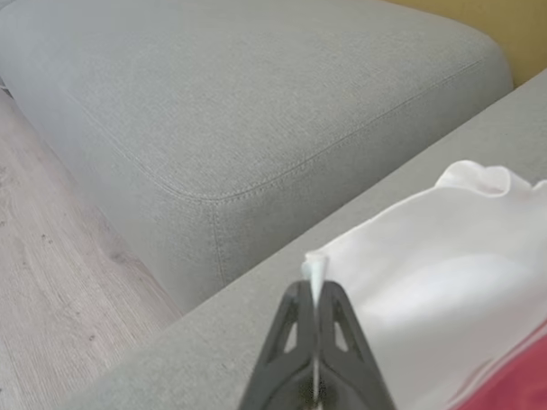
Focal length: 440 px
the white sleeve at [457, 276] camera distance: 0.126 metres.
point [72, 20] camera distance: 0.905 metres.
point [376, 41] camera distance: 0.622 metres.
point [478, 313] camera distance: 0.123 metres.
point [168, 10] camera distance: 0.843 metres.
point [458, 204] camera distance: 0.139 metres.
